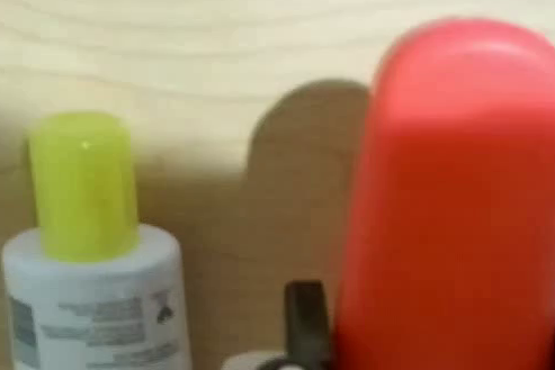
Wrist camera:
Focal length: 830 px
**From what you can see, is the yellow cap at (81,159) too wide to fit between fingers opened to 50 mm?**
no

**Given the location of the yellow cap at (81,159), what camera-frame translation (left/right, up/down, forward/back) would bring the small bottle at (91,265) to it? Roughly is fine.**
left by 1 mm, up by 23 mm and back by 7 mm

